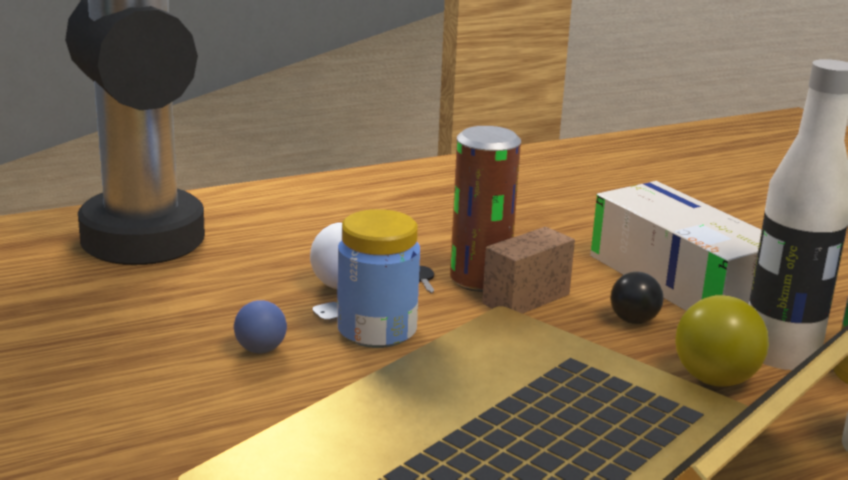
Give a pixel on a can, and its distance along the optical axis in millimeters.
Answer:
(482, 199), 939 millimeters

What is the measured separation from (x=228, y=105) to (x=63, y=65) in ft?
2.19

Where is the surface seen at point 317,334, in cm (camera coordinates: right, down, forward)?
(-8.4, 7.4, 89.8)

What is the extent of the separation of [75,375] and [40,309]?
0.374 feet

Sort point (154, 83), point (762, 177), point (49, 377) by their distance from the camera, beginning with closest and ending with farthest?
point (49, 377)
point (154, 83)
point (762, 177)

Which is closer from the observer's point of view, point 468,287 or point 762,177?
point 468,287

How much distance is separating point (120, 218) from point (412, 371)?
1.091 ft

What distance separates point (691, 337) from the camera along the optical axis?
0.82 metres

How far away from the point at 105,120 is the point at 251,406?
1.037 feet

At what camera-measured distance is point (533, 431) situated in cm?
76.1

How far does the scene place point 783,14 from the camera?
229.64 inches

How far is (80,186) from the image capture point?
3317mm

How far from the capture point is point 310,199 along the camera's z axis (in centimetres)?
115.5

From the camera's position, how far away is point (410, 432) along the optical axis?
29.75 inches

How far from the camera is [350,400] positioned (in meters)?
0.79

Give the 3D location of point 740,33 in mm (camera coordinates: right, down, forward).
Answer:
(1496, -976, 5409)

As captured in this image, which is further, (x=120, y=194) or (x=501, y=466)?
(x=120, y=194)

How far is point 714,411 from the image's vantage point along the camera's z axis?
0.79 m

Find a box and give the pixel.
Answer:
[528, 270]
